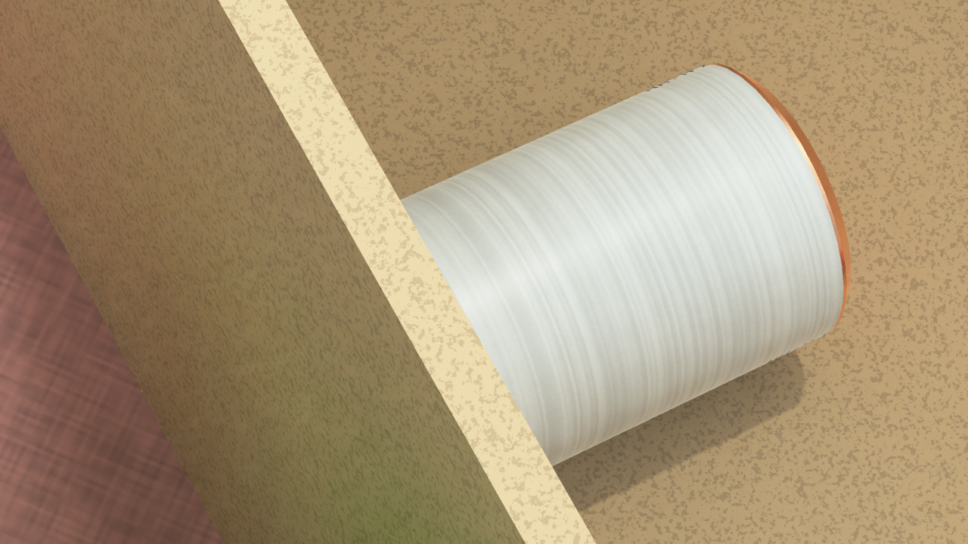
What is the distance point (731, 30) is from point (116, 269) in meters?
0.191

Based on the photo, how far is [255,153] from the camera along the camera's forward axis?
0.684 metres

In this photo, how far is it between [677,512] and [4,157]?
19.3 cm

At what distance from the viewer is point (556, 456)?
830mm

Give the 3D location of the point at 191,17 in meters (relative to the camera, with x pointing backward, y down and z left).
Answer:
(-0.686, -0.050, 0.058)

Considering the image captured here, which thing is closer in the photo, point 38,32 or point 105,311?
point 38,32

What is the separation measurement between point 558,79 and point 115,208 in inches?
5.98

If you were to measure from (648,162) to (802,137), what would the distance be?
0.130 feet

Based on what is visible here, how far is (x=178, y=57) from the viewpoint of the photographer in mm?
707

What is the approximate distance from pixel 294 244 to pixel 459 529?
67mm

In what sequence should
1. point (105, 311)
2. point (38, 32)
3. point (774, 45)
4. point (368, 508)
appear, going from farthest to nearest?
1. point (774, 45)
2. point (105, 311)
3. point (38, 32)
4. point (368, 508)

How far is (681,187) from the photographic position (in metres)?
0.824

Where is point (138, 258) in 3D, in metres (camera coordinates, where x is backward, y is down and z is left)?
(-0.811, -0.003, 0.081)

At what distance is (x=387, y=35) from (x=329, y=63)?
0.018 metres

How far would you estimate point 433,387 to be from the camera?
25.27 inches

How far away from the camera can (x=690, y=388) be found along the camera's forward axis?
2.752ft

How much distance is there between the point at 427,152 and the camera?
0.899 m

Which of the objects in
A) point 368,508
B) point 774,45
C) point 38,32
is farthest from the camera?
point 774,45

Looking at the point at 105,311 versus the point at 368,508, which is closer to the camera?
the point at 368,508

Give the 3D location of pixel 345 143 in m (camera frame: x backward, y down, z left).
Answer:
(-0.656, -0.024, 0.026)

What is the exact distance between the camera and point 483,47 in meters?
0.914

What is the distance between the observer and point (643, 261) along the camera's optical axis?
32.15 inches
